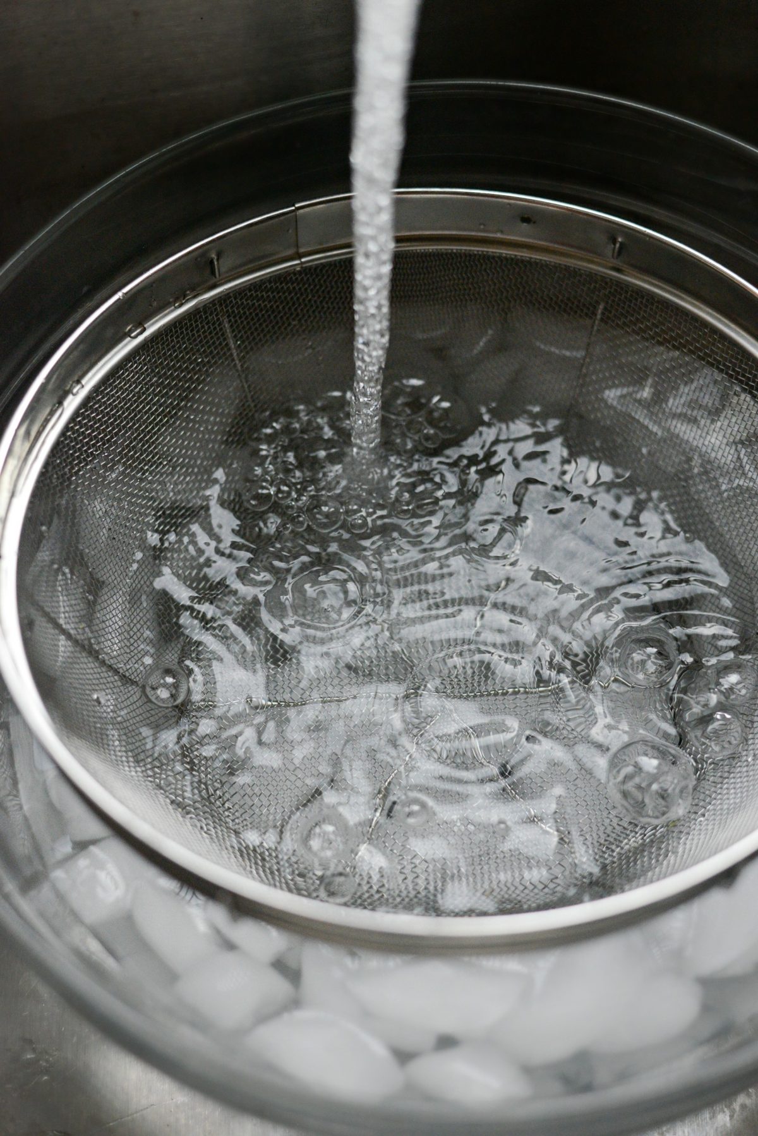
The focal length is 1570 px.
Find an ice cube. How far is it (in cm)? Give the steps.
Position in the image: (438, 995)
Endpoints: (349, 989), (517, 997)
Span in pixels = sqrt((517 - 349)**2 + (997 - 989)**2) = 168 px
Real span ~ 4.7 cm
Distance = focal length * real span / span in pixels = 1570 * 4.7 / 168 = 43.9 cm
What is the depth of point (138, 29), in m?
0.626
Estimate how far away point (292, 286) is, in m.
0.579
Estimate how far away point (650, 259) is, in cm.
55.6
